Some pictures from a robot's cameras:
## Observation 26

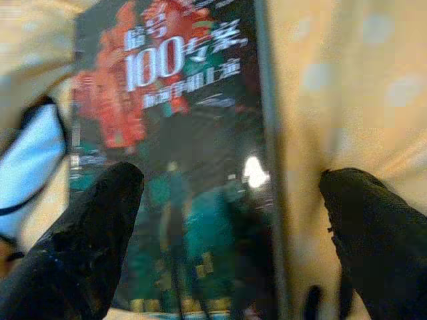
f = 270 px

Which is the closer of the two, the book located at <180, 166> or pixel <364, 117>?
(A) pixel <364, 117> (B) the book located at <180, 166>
(A) pixel <364, 117>
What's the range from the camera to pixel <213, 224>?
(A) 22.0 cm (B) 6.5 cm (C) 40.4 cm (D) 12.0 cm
(D) 12.0 cm
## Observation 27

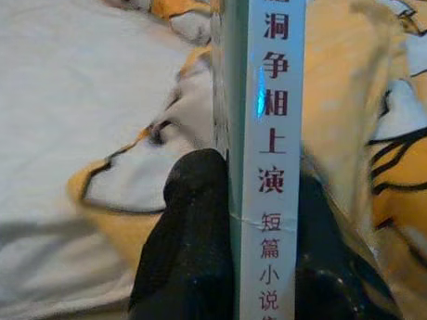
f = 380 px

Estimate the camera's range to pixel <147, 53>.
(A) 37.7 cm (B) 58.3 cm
(B) 58.3 cm
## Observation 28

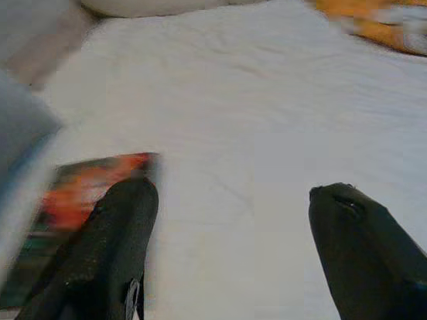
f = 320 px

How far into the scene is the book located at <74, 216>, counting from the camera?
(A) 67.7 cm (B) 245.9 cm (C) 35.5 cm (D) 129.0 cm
(C) 35.5 cm
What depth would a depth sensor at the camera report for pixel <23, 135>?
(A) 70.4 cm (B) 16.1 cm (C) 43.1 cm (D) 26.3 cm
(C) 43.1 cm
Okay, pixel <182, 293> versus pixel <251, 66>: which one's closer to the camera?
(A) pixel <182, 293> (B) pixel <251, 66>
(A) pixel <182, 293>
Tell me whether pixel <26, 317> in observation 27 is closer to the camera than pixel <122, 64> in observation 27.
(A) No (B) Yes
(B) Yes
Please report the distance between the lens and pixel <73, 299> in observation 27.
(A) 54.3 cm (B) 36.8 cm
(B) 36.8 cm
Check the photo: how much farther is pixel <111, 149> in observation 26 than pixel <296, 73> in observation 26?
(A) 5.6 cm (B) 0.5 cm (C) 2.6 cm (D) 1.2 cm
(A) 5.6 cm
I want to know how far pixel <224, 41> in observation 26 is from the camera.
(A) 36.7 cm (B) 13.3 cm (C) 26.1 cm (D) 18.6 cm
(B) 13.3 cm
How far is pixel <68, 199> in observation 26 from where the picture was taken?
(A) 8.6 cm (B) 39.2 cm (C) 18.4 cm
(C) 18.4 cm
